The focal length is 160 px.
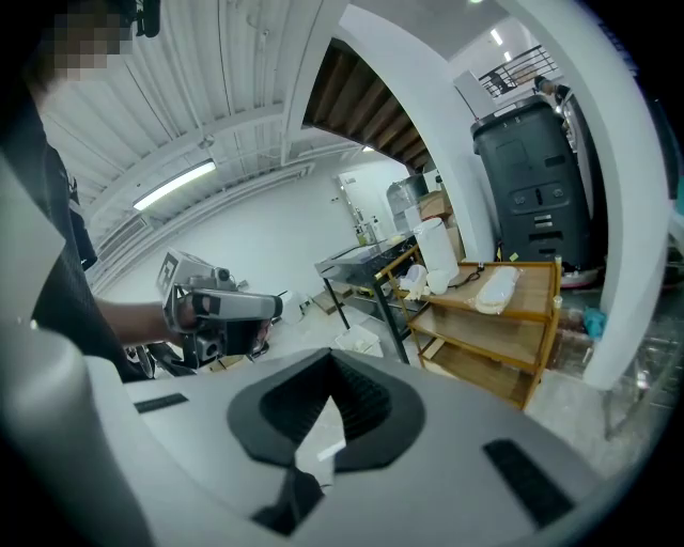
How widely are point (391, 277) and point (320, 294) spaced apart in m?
2.631

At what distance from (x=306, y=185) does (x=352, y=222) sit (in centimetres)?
132.8

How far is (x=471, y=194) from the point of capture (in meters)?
0.804

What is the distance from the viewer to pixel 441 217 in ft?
4.437

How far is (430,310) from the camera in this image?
0.847 meters

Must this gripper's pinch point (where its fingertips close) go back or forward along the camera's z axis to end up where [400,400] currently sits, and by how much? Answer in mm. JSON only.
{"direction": "back", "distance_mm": 50}

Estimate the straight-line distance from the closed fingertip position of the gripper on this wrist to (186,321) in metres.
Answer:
0.182

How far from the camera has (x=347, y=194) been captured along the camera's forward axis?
11.604ft

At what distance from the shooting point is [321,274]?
1.712 metres

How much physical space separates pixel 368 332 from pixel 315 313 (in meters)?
1.633

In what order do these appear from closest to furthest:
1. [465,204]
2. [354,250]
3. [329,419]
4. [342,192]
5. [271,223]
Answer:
1. [465,204]
2. [329,419]
3. [354,250]
4. [271,223]
5. [342,192]

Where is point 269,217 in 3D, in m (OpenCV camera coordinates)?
(-1.315, -1.150, 3.108)

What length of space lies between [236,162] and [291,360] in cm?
325.2

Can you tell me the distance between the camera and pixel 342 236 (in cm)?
354.1

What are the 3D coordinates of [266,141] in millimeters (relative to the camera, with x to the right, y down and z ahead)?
(-1053, -2071, 2016)

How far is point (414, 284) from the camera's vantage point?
2.383 feet

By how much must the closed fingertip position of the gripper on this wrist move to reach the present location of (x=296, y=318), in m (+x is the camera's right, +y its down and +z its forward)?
(-0.667, 0.776, 2.725)

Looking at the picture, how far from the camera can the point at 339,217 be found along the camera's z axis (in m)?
3.514

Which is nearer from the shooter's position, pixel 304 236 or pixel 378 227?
pixel 378 227

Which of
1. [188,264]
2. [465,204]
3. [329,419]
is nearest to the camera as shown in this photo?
[188,264]

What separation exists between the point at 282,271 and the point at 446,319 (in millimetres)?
2997

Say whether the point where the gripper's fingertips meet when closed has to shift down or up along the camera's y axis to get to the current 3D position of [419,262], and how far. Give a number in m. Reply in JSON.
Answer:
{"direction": "up", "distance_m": 0.117}

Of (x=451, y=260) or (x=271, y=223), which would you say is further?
(x=271, y=223)

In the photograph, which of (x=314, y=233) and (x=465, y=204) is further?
(x=314, y=233)

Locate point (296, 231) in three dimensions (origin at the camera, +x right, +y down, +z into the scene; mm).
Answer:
(-777, -876, 3272)

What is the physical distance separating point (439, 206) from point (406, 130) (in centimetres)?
158.3

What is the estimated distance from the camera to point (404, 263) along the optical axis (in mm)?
858
